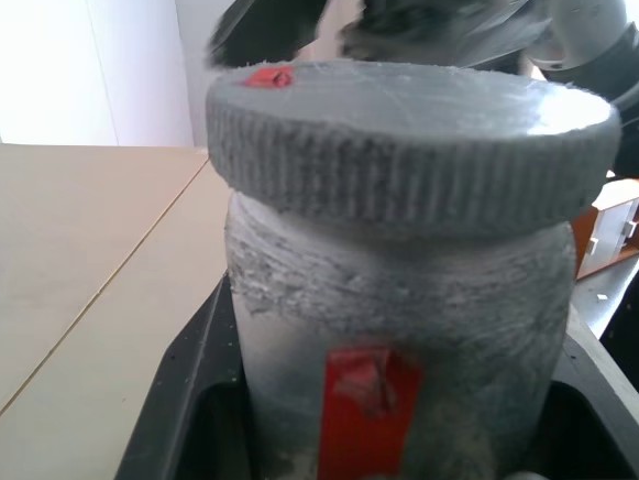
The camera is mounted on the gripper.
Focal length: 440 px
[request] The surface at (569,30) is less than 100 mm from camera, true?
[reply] No.
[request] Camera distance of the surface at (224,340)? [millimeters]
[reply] ~66 mm.
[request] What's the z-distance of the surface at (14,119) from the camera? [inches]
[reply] ~30.6 in.
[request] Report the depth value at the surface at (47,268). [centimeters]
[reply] ~39.2 cm.
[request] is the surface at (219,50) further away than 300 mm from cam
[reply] No.
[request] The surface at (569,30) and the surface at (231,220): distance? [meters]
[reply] ~0.253 m.
